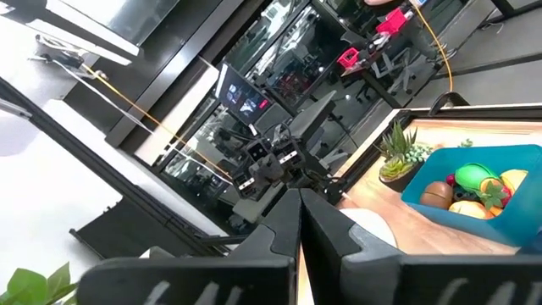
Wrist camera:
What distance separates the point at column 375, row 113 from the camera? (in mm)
It's roughly 3758mm from the lens.

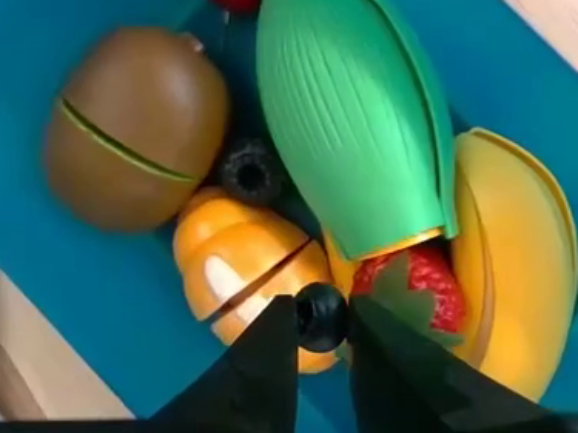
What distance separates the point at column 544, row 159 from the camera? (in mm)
It's roughly 136mm from the lens.

